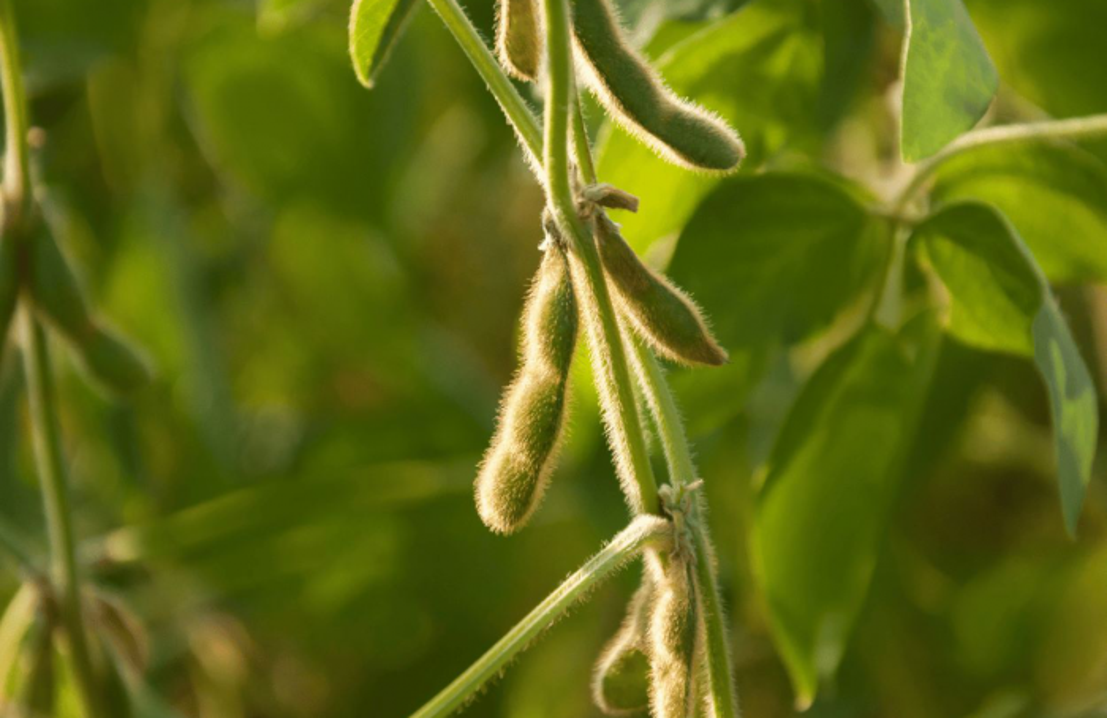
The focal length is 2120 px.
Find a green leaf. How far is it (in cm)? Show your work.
Location: (835, 494)
Opposite edges: (797, 699), (883, 329)
Size in the image = √((883 − 797)² + (699 − 329)²) = 380 px
Physical size ≈ 7.6 cm
Depth = focal length × physical size ÷ size in the image = 2120 × 7.6 ÷ 380 = 42.4 cm
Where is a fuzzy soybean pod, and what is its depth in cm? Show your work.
Location: (530, 402)
Opposite edges: (502, 532), (562, 250)
Size in the image = √((562 − 502)² + (532 − 250)²) = 288 px
Physical size ≈ 4.6 cm
Depth = focal length × physical size ÷ size in the image = 2120 × 4.6 ÷ 288 = 33.9 cm
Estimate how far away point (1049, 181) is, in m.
0.42
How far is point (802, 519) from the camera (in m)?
0.42
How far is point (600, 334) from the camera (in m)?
0.33
